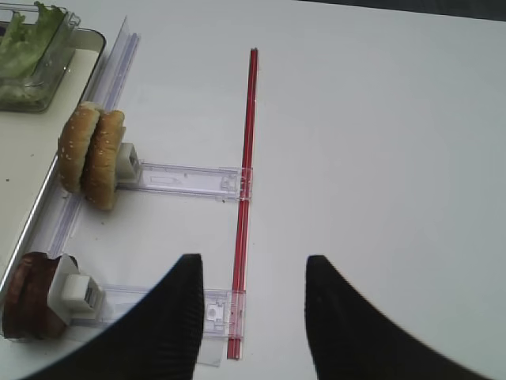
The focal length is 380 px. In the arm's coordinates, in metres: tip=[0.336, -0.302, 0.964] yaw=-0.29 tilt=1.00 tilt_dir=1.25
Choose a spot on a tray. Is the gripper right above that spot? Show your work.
Tray: pixel (28, 134)
Going straight down, the gripper lands: below the picture
Offset right in the picture ≈ -0.228 m
Offset up in the picture ≈ 0.236 m
Picture right, in the arm's axes = (cos(yaw), sin(yaw)) = (cos(-0.29), sin(-0.29)) = (0.958, -0.286)
Picture up, in the arm's axes = (-sin(yaw), cos(yaw)) = (0.286, 0.958)
Move = offset right × picture right + offset up × picture up = -0.228 × (0.958, -0.286) + 0.236 × (0.286, 0.958) = (-0.151, 0.291) m
Goal = tip + move = (0.336, -0.302) + (-0.151, 0.291) = (0.185, -0.011) m
Length of the move = √((-0.151)² + 0.291²) = 0.328 m
Lined up (within 0.02 m)? 0.328 ≥ 0.02, so no
